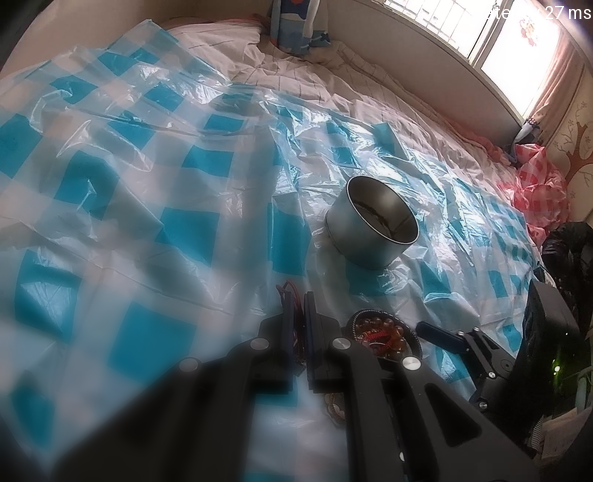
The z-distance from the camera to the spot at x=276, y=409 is 12.4 centimeters.
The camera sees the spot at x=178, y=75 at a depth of 28.9 centimeters.
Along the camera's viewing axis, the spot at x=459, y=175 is 59.8 centimeters out.
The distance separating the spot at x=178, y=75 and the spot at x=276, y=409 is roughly 48.7 centimeters.
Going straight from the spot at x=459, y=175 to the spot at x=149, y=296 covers 84.7 centimeters.
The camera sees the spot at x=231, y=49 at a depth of 42.0 centimeters.
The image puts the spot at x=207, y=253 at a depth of 18.2 centimeters.
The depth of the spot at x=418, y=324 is 19.2 centimeters.
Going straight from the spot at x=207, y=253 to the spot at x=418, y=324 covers 20.9 centimeters.
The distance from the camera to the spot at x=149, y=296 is 14.2 centimeters.
